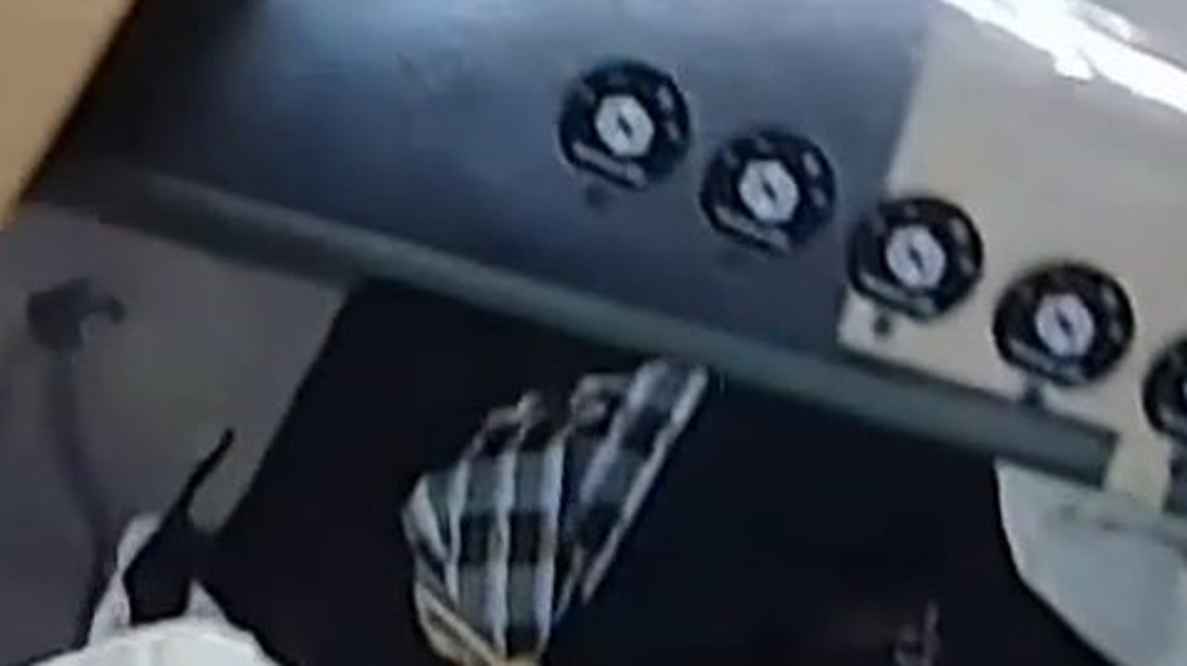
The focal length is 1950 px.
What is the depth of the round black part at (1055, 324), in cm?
35.3
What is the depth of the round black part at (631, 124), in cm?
36.1
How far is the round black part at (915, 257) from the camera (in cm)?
35.6
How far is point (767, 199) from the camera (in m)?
0.357
